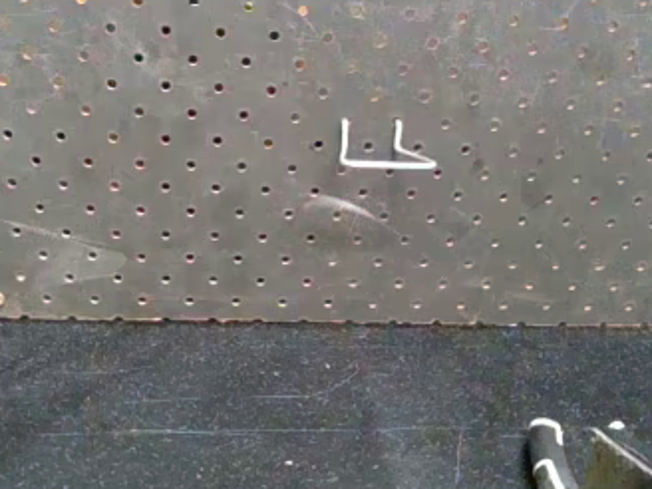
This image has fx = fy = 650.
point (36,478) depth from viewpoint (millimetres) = 261
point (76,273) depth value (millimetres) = 339
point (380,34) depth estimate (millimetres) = 315
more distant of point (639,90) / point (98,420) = point (639,90)
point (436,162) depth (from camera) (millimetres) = 344
